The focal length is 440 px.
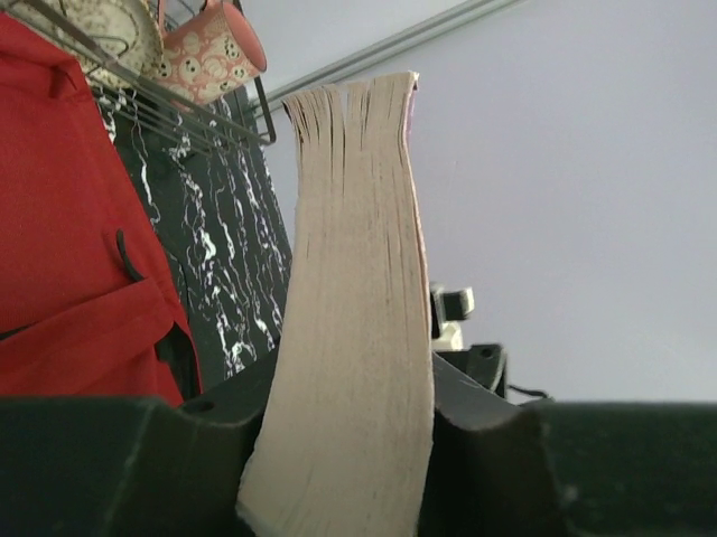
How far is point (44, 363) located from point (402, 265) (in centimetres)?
24.1

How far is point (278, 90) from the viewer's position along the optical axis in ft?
2.910

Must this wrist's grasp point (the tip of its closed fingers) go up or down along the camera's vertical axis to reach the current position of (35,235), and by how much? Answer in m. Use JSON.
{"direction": "up", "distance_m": 0.041}

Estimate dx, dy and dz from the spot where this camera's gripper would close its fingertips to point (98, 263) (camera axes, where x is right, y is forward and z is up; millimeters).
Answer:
(-177, 147, 26)

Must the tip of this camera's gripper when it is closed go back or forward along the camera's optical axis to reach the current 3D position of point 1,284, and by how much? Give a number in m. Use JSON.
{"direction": "forward", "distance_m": 0.075}

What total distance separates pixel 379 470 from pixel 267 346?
579mm

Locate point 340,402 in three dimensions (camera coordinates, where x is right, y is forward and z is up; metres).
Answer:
(-0.003, 0.072, -0.021)

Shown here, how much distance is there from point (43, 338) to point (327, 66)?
779 mm

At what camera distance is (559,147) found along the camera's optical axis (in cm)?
75.4

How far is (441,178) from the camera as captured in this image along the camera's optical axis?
0.806 metres

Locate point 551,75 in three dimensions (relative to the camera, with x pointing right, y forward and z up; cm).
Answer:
(33.6, 76.0, 34.6)

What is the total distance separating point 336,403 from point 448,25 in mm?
881

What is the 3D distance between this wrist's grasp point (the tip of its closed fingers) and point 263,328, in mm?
505

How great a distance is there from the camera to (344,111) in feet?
0.309

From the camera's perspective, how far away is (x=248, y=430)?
55mm

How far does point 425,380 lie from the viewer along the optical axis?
73 mm

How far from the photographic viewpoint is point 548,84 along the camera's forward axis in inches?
29.94

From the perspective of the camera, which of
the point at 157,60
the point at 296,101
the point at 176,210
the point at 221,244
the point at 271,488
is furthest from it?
the point at 221,244

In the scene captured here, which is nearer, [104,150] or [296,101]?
[296,101]

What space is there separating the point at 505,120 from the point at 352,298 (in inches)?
31.34

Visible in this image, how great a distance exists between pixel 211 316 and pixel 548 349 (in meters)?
0.561

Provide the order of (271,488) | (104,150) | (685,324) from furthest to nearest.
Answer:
1. (685,324)
2. (104,150)
3. (271,488)

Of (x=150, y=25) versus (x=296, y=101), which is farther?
(x=150, y=25)

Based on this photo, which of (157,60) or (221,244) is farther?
(221,244)

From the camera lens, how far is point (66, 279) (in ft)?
0.871

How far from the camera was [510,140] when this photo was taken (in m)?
0.776

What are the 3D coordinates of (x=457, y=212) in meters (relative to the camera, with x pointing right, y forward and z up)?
(0.178, 0.797, 0.111)
